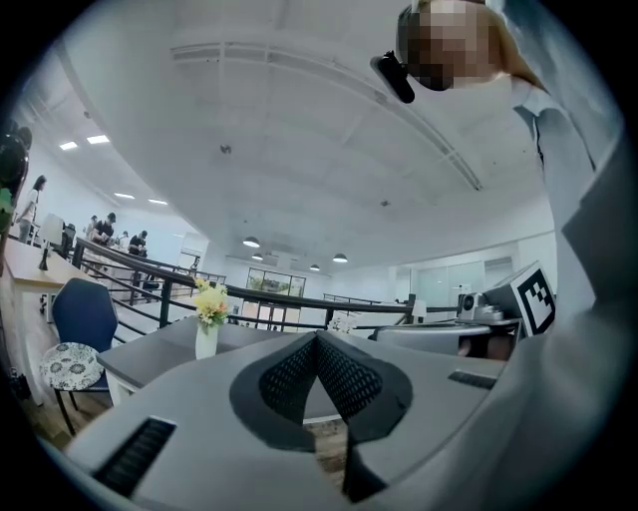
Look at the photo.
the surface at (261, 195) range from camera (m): 3.9
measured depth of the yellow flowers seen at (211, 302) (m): 0.4
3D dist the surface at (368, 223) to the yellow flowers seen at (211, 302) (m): 4.7
